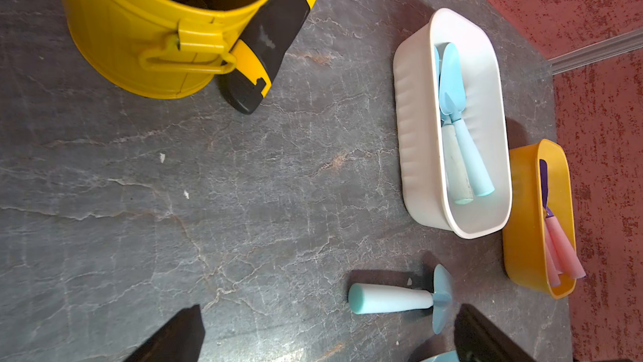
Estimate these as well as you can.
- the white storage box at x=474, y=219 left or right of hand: right
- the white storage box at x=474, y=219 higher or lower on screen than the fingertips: higher
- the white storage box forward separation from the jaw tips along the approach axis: 21.7 cm
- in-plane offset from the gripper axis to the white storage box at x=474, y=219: 19.0 cm right, 12.5 cm down
